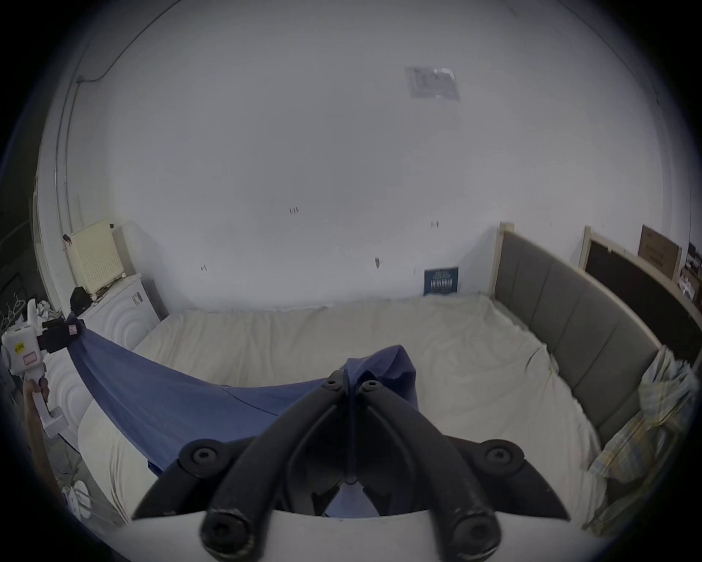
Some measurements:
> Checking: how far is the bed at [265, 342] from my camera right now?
I'd estimate 0.777 m.
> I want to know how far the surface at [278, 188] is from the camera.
Its depth is about 0.814 m.
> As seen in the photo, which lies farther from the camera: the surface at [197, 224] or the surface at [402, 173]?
The surface at [197, 224].
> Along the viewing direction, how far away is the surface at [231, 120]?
It's roughly 0.664 m from the lens.
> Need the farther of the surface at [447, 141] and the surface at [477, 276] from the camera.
Looks like the surface at [477, 276].
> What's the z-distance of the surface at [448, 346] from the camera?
It's roughly 0.629 m from the lens.
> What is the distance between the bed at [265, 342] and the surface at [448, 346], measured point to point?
It comes to 0.691 m.
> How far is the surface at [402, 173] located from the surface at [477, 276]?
~0.623 m
